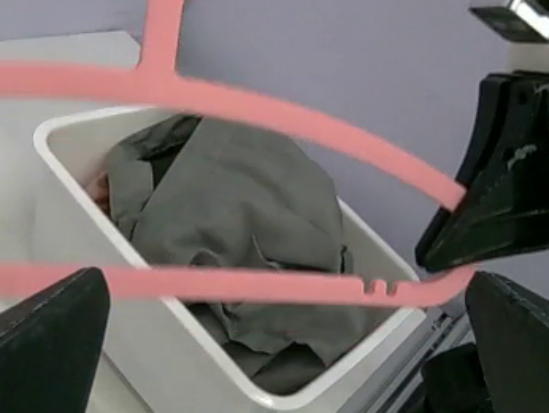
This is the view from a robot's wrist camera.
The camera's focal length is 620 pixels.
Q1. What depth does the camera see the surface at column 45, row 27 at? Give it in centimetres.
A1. 95.8 centimetres

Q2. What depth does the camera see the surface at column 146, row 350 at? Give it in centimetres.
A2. 54.2 centimetres

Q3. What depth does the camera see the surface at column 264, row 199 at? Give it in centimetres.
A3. 60.4 centimetres

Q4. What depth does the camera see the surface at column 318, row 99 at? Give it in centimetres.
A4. 102.1 centimetres

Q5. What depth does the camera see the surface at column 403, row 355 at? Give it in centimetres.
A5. 83.4 centimetres

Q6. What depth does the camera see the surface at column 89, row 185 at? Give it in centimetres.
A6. 62.6 centimetres

